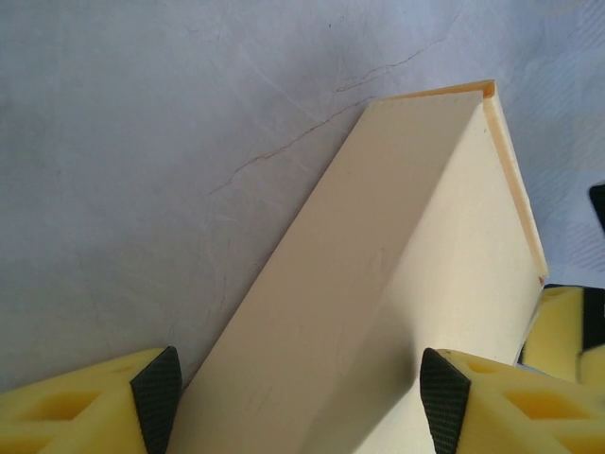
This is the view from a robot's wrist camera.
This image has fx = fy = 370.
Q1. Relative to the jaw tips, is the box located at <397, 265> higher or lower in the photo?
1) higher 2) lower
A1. 1

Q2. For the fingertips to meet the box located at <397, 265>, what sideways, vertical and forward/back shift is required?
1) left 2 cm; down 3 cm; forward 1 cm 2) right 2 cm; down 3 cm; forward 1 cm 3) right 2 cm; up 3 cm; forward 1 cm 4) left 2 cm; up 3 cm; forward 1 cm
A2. 3

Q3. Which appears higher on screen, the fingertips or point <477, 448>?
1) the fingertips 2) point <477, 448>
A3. 1

